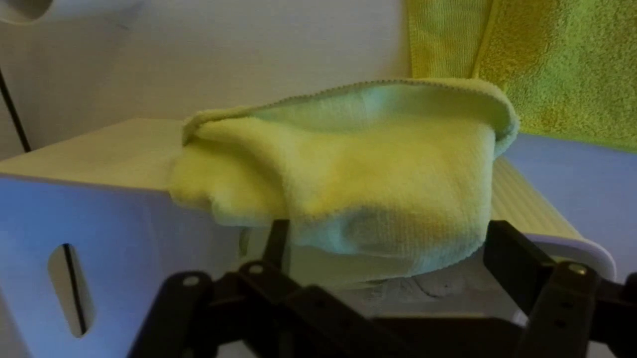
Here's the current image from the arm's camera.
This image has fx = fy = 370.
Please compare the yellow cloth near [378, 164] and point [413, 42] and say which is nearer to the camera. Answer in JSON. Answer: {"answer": "yellow cloth near [378, 164]"}
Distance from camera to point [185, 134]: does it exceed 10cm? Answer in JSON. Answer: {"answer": true}
